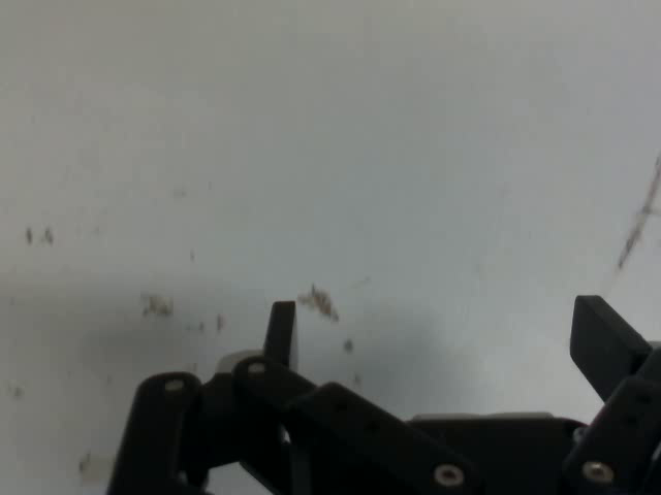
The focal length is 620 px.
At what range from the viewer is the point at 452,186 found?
28.8 cm

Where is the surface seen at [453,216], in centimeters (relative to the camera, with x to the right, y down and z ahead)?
(5.6, -1.4, 28.5)

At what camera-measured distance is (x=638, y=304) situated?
0.914 feet

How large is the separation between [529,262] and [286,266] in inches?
4.29

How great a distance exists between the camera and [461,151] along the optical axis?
291 mm

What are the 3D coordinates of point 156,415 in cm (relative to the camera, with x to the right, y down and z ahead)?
(-3.3, 3.2, 11.8)

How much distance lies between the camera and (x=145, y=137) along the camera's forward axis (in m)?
0.289

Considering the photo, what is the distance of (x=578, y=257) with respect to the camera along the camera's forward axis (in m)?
0.282

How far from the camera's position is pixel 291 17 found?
30.1cm

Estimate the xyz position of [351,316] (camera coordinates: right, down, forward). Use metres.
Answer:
(0.009, 0.031, 0.277)

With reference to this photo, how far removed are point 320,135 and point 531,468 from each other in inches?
8.30

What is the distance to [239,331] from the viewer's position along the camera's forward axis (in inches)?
10.82

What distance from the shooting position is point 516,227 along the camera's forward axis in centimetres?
28.5

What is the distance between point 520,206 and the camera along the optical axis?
0.286 metres

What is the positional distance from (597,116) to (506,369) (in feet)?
0.414

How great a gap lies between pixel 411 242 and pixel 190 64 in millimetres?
133

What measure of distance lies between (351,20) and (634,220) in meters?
0.161

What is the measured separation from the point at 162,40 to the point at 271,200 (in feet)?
0.306
